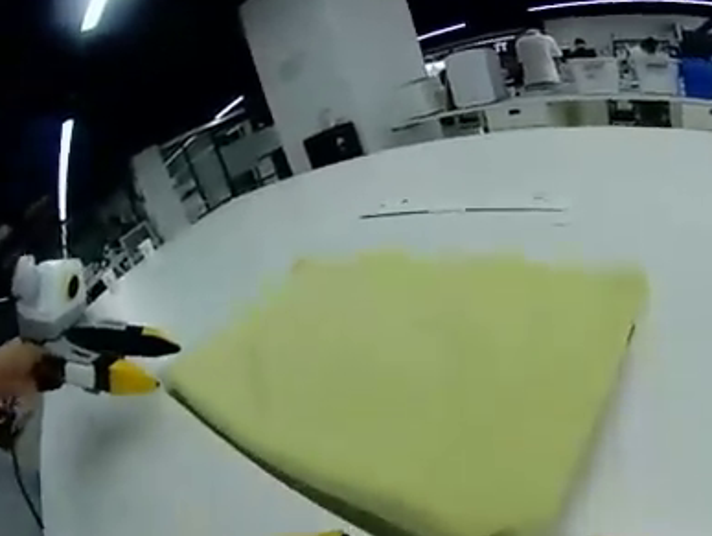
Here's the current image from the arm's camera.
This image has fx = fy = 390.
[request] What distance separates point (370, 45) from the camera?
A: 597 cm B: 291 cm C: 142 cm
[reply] B
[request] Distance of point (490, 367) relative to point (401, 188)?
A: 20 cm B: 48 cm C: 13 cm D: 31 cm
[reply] B
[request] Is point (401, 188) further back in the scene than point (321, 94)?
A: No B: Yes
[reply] A
